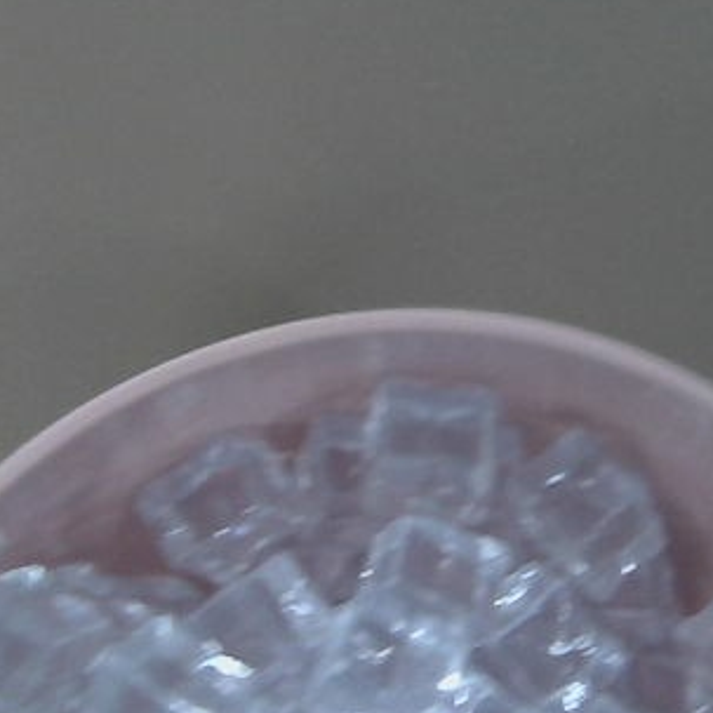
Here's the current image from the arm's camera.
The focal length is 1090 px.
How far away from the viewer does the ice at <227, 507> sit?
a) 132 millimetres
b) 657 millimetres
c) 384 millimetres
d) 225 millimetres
d)
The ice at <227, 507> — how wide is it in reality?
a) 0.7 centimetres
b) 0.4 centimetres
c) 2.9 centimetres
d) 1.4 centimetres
c)
